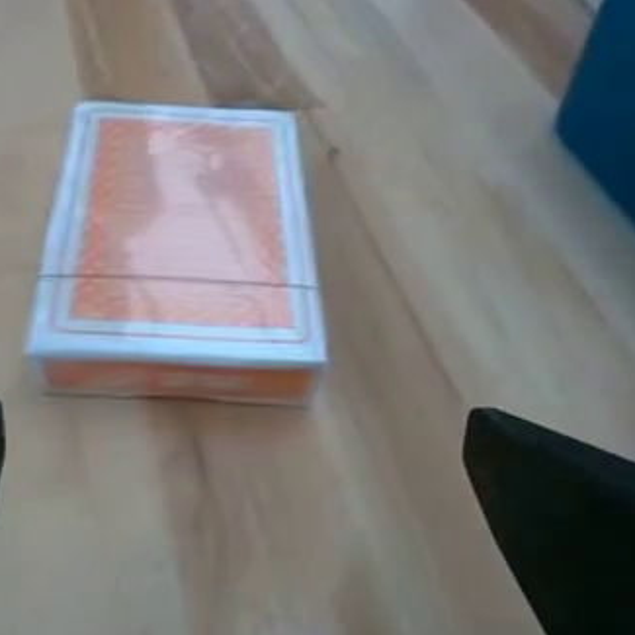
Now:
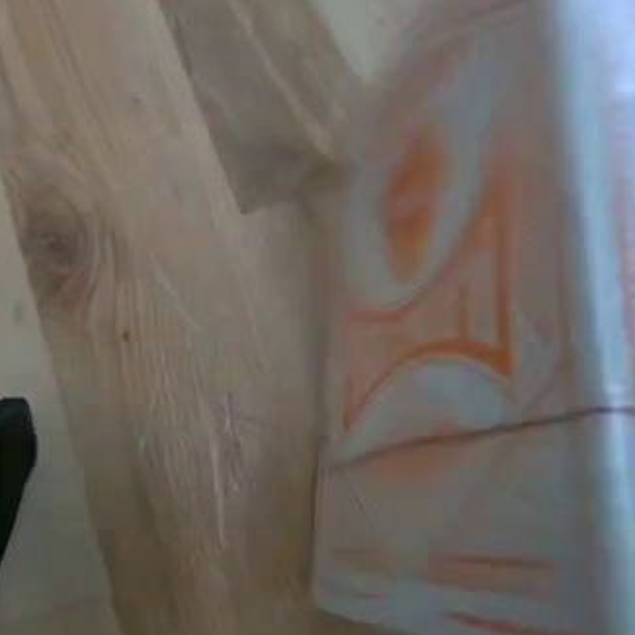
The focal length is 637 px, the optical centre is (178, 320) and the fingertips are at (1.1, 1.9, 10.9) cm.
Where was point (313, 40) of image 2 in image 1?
[270, 53]
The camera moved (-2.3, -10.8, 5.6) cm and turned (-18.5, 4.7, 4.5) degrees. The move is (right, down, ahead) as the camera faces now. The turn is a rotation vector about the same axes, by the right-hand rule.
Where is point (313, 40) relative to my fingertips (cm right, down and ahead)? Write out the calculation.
Same point in image 1: (270, 53)
Lens distortion: small
Without the rotation = (270, 53) rotated by (18.5, -4.7, -4.5) degrees = (196, -241)
Parallax in y = -241 - 40 = -281 px
Pixels from centre = -241 - 320 = -561 px
Depth = (focal length × move down - pixels from centre × move ahead) / parallax = (637 × (-10.8) - (-561) × 5.6) / (-281) = (-6879.6 - (-3141.6)) / (-281) = -3738 / (-281) = 13.3 cm
Right of the camera = (x - centre x) × depth / focal length = (313 - 178) × 13.3 / 637 = 2.8 cm
Down from the camera = (y - centre y) × depth / focal length = (40 - 320) × 13.3 / 637 = -5.8 cm
From the fingertips = (right, down, depth) - fingertips = (2.8, -5.8, 13.3) - (1.1, 1.9, 10.9) = (1.7, -7.7, 2.4) cm
If I closed now, would that point be between the fingertips? no
